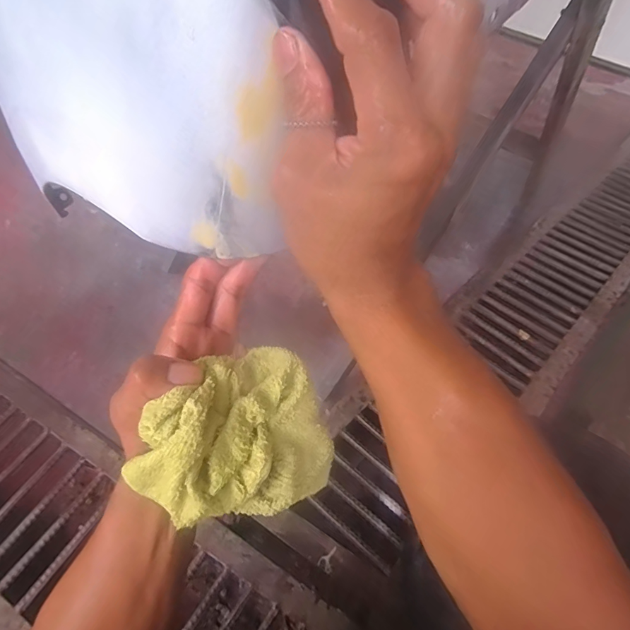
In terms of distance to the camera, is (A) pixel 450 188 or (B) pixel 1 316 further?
(B) pixel 1 316

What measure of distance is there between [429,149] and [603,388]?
1.092 meters

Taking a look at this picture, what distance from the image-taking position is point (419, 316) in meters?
0.219

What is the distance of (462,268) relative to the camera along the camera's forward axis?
1.219 metres

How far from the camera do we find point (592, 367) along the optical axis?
1072 millimetres

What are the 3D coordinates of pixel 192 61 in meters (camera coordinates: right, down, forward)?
(-0.057, -0.116, 0.187)

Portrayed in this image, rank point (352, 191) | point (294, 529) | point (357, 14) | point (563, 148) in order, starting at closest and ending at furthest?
point (357, 14) → point (352, 191) → point (294, 529) → point (563, 148)

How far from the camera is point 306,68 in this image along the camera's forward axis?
0.179 m

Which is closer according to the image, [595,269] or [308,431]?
[308,431]

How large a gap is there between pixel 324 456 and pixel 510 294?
1096mm

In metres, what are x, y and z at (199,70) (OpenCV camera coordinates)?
(-0.054, -0.112, 0.189)

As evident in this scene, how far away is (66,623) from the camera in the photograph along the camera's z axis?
261mm

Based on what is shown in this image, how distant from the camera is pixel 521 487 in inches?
8.10

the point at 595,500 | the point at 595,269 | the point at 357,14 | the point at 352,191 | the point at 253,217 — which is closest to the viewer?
the point at 357,14

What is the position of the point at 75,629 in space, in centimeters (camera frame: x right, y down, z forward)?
(-15.8, 20.6, 26.0)

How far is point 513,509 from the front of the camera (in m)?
0.206

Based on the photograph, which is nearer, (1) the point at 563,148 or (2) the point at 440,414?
(2) the point at 440,414

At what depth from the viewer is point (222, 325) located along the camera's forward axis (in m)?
0.272

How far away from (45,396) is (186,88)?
0.868 m

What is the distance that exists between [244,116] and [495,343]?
1.018m

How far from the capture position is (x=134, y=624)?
10.53 inches

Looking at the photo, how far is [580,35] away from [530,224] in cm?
74.0

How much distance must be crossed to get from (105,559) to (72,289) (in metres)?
0.915
